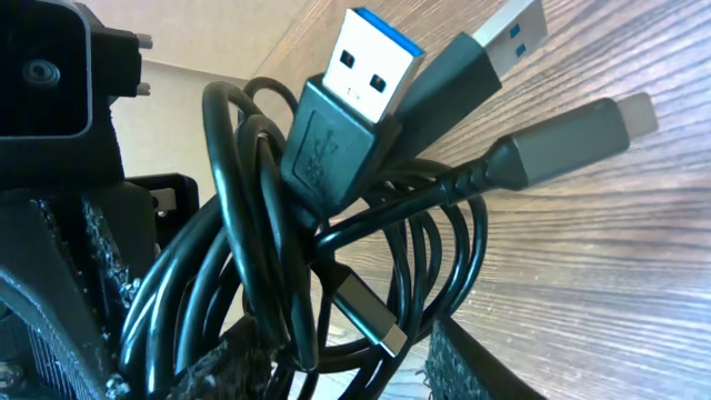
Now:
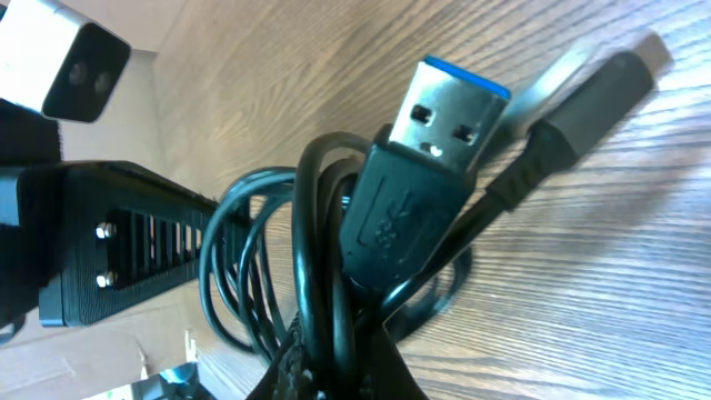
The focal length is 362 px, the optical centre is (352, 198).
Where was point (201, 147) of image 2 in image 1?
hidden
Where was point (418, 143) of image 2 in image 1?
moved
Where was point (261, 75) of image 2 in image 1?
hidden
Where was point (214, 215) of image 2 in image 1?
moved
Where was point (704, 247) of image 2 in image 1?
out of view
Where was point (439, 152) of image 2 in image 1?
moved
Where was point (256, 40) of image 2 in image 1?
hidden
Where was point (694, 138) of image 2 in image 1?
out of view
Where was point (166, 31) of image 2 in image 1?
[261, 62]
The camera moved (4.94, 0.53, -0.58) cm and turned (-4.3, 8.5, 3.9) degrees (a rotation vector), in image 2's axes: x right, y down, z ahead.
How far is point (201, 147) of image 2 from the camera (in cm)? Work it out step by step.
Match in image 1: hidden, so can't triangulate
Depth ≈ 67.9 cm
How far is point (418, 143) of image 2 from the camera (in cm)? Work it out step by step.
Match in image 1: it moved, so can't triangulate
Depth ≈ 8.1 cm
